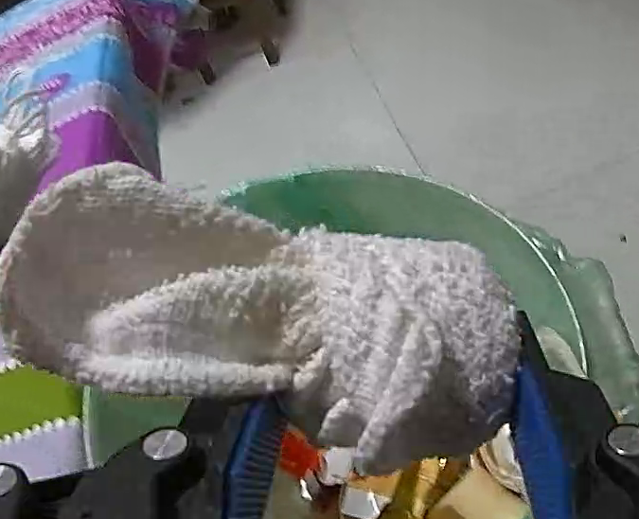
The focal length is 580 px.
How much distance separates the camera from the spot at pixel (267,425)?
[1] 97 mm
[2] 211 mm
1

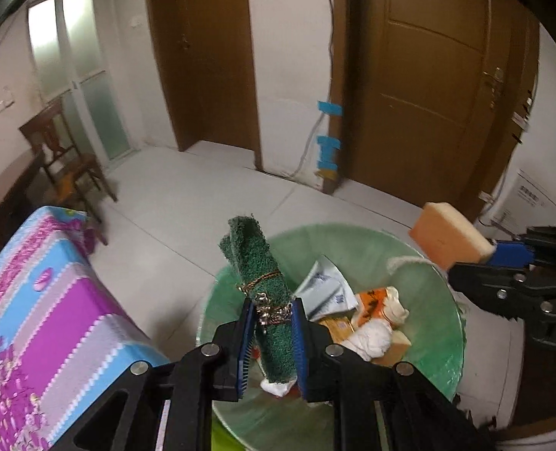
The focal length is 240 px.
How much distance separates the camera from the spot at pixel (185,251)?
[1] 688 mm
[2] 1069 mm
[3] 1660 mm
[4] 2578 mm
2

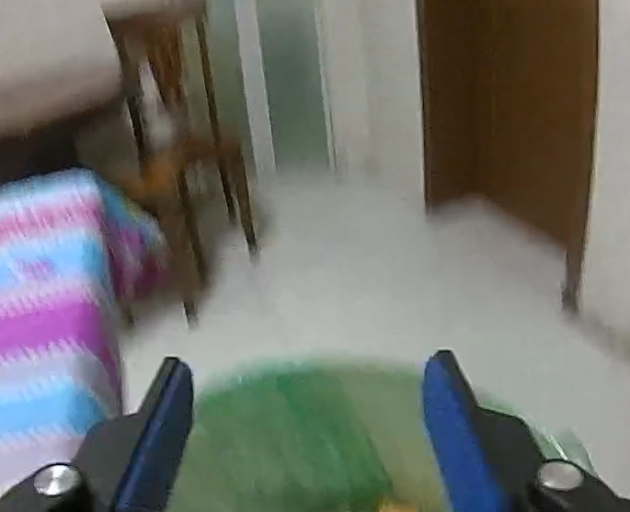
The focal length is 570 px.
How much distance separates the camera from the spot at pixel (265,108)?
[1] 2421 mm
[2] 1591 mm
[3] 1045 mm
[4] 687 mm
1

